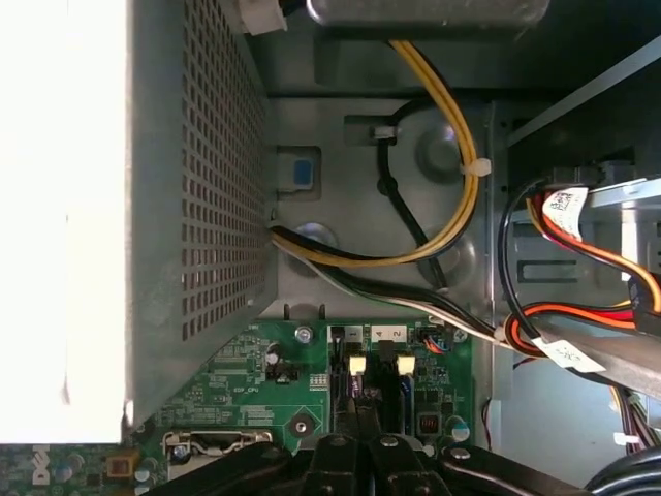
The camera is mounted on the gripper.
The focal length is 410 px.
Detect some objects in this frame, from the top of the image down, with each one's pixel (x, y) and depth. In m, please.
1. yellow cable bundle: [435, 87], 0.118 m
2. black cable: [417, 104], 0.200 m
3. white cable connector: [480, 166], 0.125 m
4. black cable: [388, 184], 0.200 m
5. black cable: [311, 244], 0.172 m
6. black cable: [367, 285], 0.186 m
7. black cable: [512, 301], 0.133 m
8. white cable connector: [357, 364], 0.175 m
9. white cable connector: [405, 365], 0.172 m
10. green motherboard: [271, 381], 0.191 m
11. black cable: [639, 458], 0.141 m

